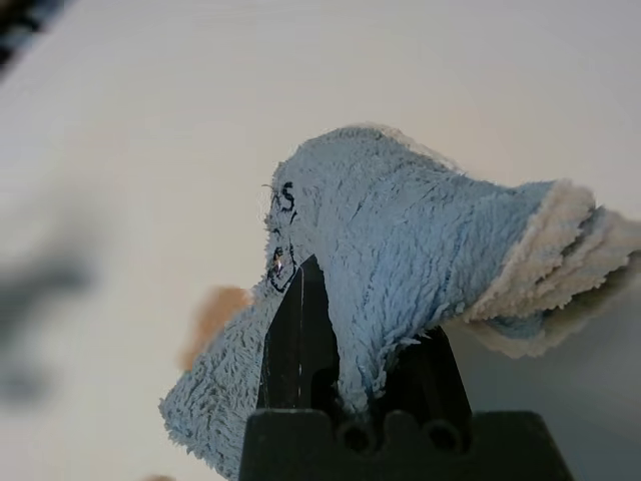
- camera-nearest of the spot at 355,279 and the spot at 161,110: the spot at 355,279
- the spot at 352,378 observed depth: 7.8 cm
- the spot at 413,341 distance from lens: 7.8 cm
- the spot at 276,138 camera distance: 29.3 cm
- deeper of the spot at 584,37 and the spot at 199,380: the spot at 584,37
